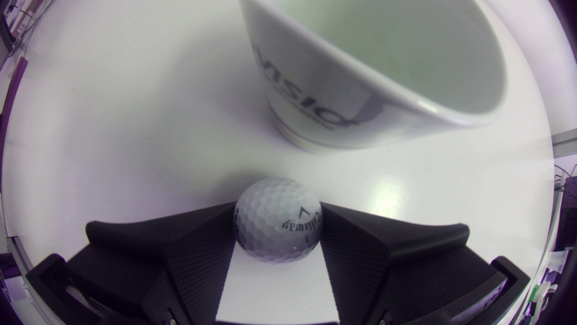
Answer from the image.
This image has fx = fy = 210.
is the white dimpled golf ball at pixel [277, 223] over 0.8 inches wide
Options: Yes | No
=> Yes
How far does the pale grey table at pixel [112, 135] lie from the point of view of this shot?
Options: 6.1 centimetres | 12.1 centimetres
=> 12.1 centimetres
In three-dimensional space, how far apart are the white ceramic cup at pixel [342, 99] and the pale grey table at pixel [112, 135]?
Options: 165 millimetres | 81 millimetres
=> 165 millimetres
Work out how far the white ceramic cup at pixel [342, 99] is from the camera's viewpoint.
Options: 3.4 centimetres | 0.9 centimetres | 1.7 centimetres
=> 3.4 centimetres
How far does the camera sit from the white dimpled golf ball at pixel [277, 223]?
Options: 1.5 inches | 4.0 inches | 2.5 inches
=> 4.0 inches
